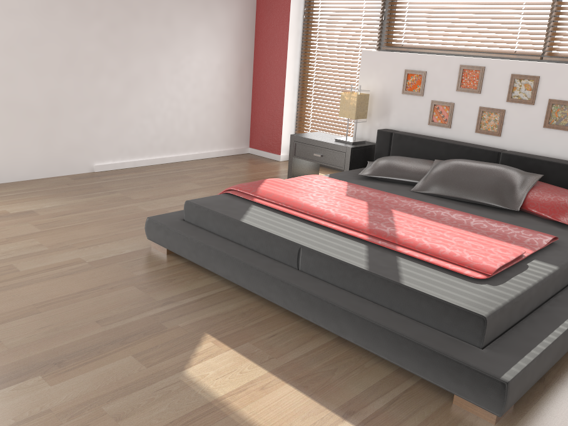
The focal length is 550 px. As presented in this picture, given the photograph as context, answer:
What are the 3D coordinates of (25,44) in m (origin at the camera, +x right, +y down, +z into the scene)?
(-2.02, -1.31, 4.30)

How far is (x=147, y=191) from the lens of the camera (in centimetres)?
448

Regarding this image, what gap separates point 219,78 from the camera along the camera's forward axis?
18.9ft

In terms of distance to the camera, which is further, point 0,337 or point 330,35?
point 330,35

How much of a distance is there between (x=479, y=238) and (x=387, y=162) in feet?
4.68

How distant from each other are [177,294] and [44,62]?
2.74m

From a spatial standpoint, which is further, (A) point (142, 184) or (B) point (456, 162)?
(A) point (142, 184)

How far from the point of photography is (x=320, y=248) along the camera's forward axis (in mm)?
2604

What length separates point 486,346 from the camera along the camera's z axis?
2125mm

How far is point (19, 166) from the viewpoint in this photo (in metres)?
4.50

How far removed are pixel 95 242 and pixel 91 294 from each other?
724 mm

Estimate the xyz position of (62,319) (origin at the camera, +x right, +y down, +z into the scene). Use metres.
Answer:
(-0.97, 0.47, 2.42)

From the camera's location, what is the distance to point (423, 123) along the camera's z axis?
462cm

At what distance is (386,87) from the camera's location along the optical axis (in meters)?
4.81

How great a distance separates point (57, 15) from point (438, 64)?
3072 millimetres

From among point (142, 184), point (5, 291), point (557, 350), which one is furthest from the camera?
point (142, 184)

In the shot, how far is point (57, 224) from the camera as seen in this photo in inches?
141

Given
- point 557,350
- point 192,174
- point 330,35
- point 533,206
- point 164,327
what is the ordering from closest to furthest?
point 557,350 < point 164,327 < point 533,206 < point 192,174 < point 330,35

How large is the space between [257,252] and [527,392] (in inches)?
54.2

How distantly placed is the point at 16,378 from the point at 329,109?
4267 mm

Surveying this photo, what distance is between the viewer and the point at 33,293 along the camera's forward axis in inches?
104

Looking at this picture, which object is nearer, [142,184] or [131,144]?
[142,184]

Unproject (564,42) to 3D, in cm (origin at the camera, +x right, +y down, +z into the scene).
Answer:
(203, -123, 406)
